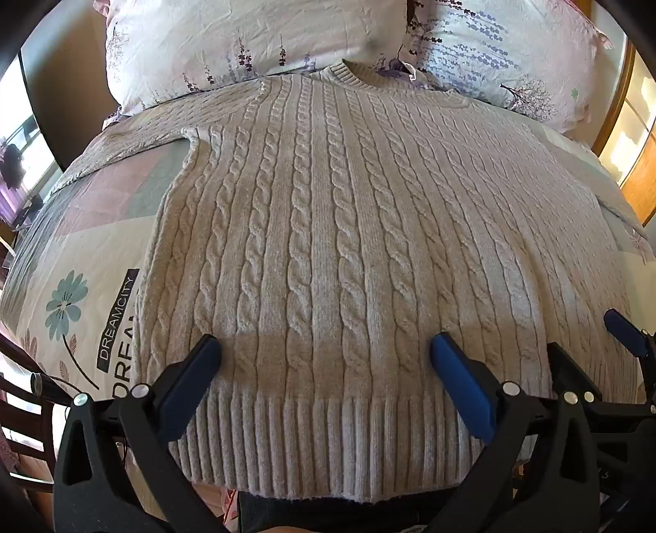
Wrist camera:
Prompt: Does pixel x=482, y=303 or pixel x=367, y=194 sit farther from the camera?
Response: pixel x=367, y=194

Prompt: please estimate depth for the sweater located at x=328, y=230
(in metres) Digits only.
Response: 0.141

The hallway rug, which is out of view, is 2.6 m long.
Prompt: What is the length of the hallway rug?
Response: The hallway rug is 2.6 m long.

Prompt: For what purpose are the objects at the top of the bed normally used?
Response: Supporting the head during sleep

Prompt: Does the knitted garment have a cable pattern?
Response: Yes, it does.

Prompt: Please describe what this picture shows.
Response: A beige cable-knit garment is spread out on a bed with patterned bedding and two pillows, while black gripper jaws with dark blue pads are visible in the foreground.

